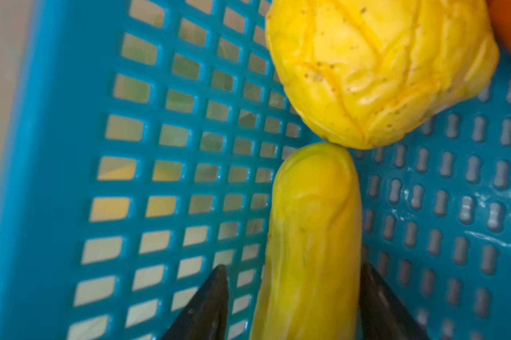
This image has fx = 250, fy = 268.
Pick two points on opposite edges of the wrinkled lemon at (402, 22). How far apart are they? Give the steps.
Real span ~ 5.8 cm
Edges: (271, 55), (485, 2)
Span in pixels = sqrt((485 - 271)**2 + (55 - 2)**2) = 220 px
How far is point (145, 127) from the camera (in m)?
0.07
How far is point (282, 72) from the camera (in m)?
0.07
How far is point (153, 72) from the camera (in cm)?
7.0
